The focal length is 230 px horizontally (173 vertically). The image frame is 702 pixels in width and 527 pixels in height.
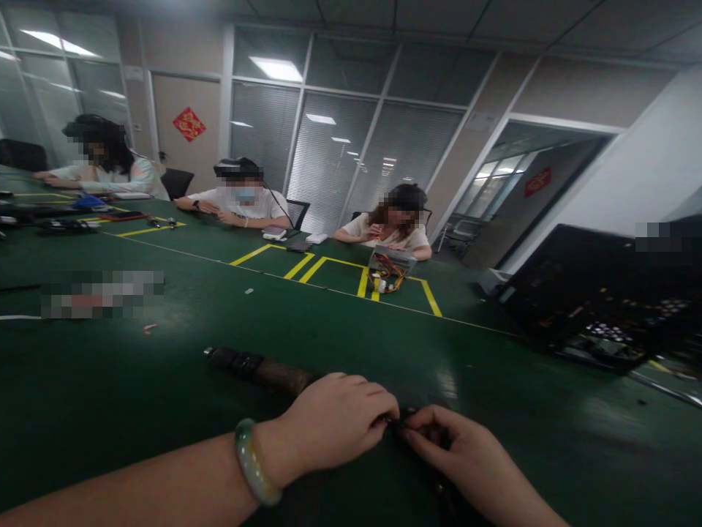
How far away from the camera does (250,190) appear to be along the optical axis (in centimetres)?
112.8

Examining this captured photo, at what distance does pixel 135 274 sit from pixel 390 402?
0.569 m

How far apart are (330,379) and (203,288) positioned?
397 mm

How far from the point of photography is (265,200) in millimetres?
1172

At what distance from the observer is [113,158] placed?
50.20 inches

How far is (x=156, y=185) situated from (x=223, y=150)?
5.943ft

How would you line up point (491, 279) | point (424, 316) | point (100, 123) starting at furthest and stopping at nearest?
point (100, 123) > point (491, 279) > point (424, 316)

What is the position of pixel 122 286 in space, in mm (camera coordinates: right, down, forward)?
(-473, 62, 414)

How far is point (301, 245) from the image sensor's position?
94.6 centimetres

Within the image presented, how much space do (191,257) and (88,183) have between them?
48.24 inches

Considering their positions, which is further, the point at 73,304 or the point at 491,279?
the point at 491,279

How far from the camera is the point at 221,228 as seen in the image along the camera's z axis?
3.163 feet

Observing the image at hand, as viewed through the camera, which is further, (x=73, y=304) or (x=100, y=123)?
(x=100, y=123)

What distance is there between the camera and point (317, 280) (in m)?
0.667

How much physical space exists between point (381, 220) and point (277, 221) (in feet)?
1.777

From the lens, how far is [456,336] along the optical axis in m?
0.560

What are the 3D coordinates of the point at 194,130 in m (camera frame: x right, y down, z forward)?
(-1.939, -2.190, 2.550)

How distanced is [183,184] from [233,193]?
95.2cm

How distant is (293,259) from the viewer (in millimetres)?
783

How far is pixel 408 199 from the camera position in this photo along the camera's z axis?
1.123 metres

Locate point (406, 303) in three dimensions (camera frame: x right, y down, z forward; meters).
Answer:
(0.154, 0.151, 0.666)

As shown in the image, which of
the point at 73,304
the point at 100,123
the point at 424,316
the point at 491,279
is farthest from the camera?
the point at 100,123
